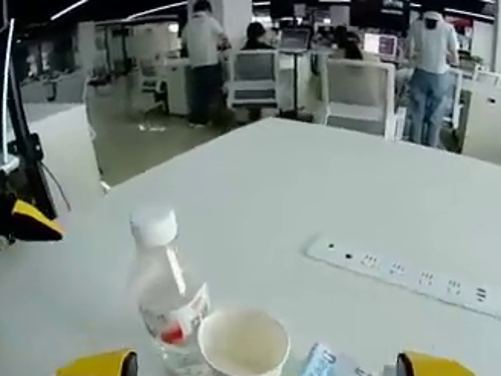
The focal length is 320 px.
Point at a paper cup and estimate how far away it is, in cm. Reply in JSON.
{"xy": [245, 344], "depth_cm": 24.2}
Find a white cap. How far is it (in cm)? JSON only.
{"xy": [153, 225], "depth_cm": 20.4}
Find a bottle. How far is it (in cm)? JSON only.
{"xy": [170, 294], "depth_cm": 22.0}
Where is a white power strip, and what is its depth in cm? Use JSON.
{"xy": [481, 298], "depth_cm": 33.7}
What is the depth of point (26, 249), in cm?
45.8
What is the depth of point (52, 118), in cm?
157.5
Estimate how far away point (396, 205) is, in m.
0.553
